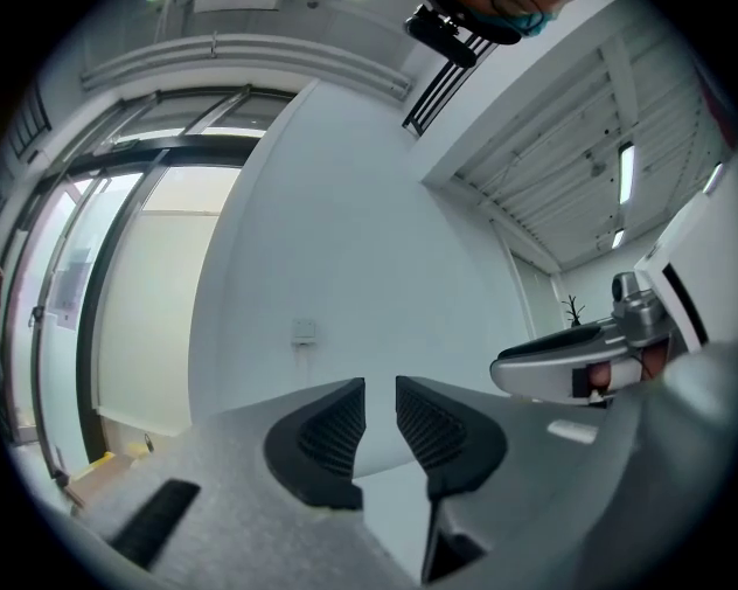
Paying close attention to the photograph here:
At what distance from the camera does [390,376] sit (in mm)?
621

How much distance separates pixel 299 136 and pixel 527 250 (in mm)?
3214

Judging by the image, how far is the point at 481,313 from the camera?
995 mm

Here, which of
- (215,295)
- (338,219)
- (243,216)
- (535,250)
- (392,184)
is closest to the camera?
(215,295)

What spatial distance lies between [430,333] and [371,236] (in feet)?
1.728

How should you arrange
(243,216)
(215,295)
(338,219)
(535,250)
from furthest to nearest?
(535,250) → (338,219) → (243,216) → (215,295)

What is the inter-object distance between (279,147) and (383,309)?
1061mm

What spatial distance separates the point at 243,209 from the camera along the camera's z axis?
0.577 m

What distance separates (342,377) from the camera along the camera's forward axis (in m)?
0.558

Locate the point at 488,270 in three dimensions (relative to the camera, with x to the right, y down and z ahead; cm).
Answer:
(94.7, -19.5, 123.0)

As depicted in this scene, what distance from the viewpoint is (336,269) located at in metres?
0.681

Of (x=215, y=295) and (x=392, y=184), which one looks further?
(x=392, y=184)

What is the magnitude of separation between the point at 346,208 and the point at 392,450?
1038mm

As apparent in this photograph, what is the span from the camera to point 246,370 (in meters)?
0.447

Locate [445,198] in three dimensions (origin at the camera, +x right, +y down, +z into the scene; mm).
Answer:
(647, -827, 1318)

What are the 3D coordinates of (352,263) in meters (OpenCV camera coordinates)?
(-0.070, -0.130, 0.717)

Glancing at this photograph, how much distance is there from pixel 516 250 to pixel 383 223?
2.453 m

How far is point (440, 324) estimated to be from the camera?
0.813 m

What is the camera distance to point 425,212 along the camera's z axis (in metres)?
1.089

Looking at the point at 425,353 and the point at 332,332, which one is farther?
the point at 425,353

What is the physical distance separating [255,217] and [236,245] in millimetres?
146

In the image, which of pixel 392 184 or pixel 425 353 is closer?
pixel 425 353

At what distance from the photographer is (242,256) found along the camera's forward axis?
21.25 inches
